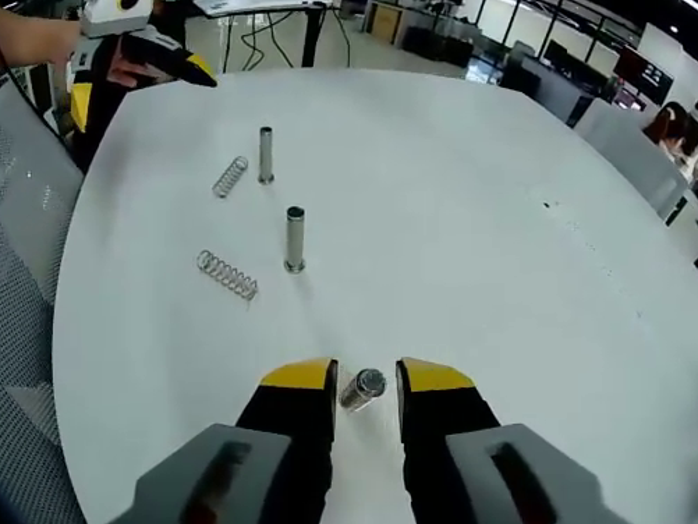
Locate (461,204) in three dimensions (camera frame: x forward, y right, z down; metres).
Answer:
(0.359, 0.146, -0.074)

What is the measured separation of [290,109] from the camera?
44.4cm

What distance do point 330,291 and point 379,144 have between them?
277 millimetres

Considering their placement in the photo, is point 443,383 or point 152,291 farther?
point 152,291

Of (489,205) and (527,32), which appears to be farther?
(527,32)

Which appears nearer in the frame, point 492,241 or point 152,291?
point 152,291

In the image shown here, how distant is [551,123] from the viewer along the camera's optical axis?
0.81m

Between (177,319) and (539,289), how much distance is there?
1.170 ft

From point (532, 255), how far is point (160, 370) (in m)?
0.40

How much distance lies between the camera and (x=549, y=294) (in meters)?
0.28

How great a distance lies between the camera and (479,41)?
11.079ft

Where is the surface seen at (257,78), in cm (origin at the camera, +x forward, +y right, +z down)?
(52.6, -20.2, -39.1)

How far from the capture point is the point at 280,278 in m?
0.23

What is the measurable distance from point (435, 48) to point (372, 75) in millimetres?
4115

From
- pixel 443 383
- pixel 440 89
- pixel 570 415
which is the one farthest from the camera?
pixel 440 89

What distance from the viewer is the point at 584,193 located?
52.5 cm

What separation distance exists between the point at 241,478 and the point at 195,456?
1.3 centimetres

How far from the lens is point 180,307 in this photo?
0.650 feet

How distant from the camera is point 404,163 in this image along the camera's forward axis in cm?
39.6

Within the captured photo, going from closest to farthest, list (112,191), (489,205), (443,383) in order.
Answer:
(443,383), (112,191), (489,205)

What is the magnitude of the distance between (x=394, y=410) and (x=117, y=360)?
0.20m

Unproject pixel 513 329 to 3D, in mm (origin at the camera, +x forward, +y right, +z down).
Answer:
(241, 153, 65)

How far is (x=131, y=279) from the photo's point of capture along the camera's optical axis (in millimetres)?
201
